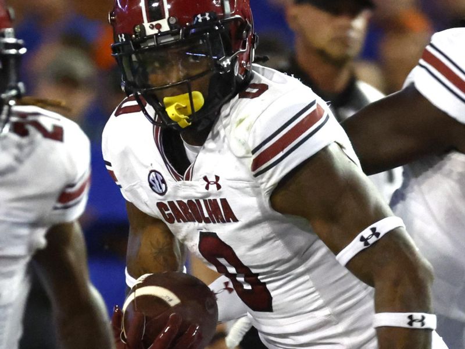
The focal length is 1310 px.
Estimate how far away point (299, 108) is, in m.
2.421
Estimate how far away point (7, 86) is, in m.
2.422
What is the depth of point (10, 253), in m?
2.468
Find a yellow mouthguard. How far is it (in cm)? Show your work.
Location: (182, 107)
Opposite edges: (168, 114), (203, 96)
Apparent size = sqrt((203 - 168)^2 + (114 - 96)^2) = 39 px
Physical size: about 7.5 cm
Depth = focal length * physical size / apparent size = 1310 * 7.5 / 39 = 251.9 cm
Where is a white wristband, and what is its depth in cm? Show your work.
Location: (368, 238)
Opposite edges: (337, 259), (399, 217)
Apparent size = sqrt((399 - 337)^2 + (259 - 217)^2) = 75 px
Physical size: about 13.5 cm
Depth = focal length * physical size / apparent size = 1310 * 13.5 / 75 = 235.8 cm
